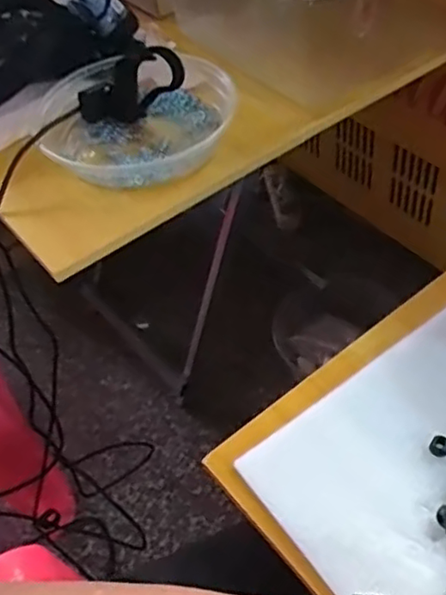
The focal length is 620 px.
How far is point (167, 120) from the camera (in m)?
0.72
